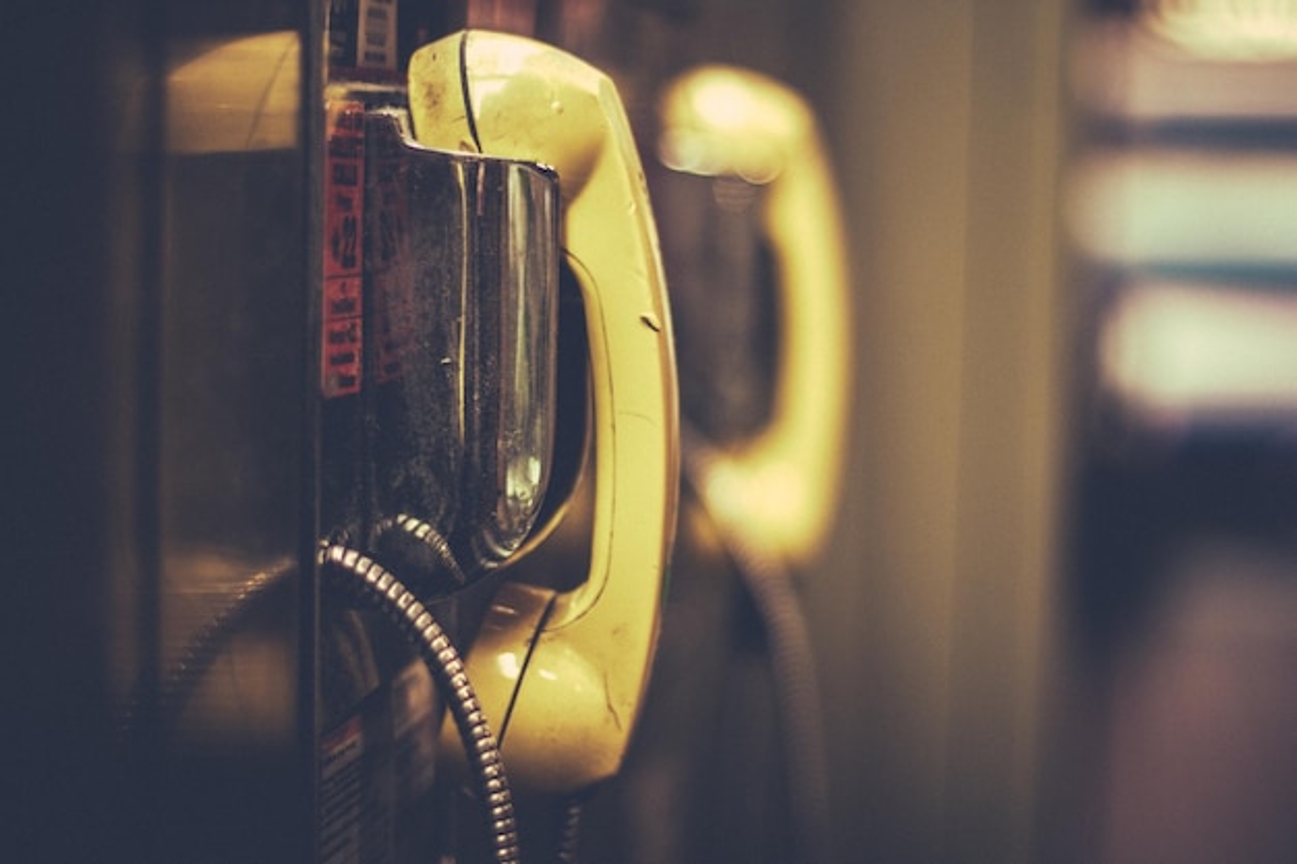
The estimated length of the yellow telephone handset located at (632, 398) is 7.5 inches.
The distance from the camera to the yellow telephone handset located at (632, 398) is 26.0 inches.
